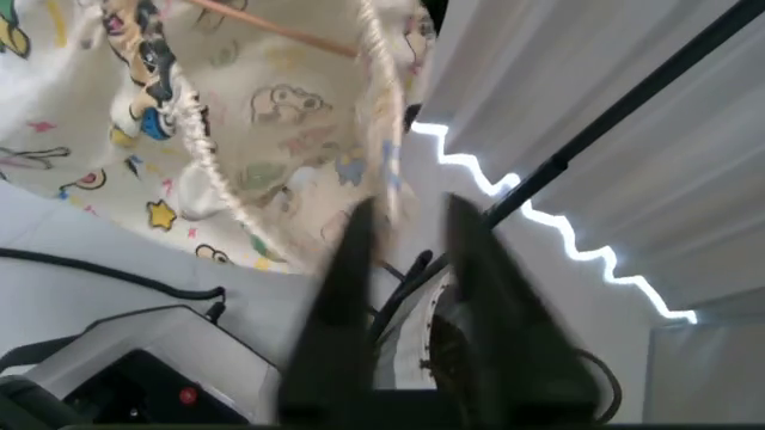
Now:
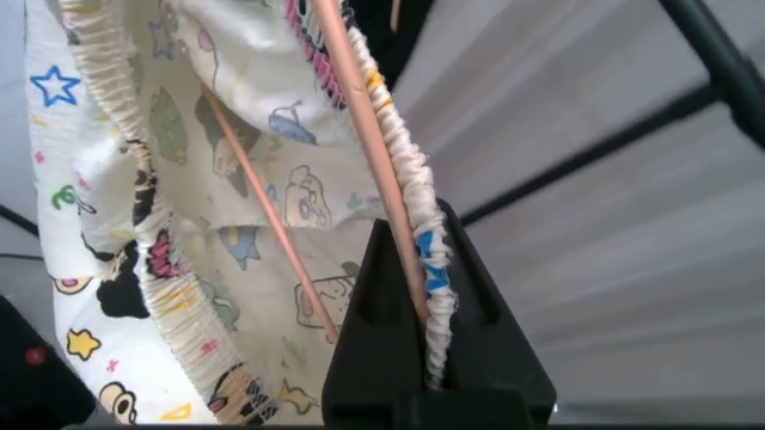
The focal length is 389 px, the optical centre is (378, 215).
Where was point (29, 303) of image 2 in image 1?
[167, 351]
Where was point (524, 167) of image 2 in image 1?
[595, 73]
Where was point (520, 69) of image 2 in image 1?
out of view
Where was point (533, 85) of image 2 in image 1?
out of view
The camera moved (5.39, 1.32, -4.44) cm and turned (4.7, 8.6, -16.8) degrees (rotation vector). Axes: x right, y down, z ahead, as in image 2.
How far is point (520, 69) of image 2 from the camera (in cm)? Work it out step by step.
In image 1: out of view, so can't triangulate
Estimated depth ≈ 107.0 cm
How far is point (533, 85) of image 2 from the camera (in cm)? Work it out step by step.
In image 1: out of view, so can't triangulate
Estimated depth ≈ 106.3 cm
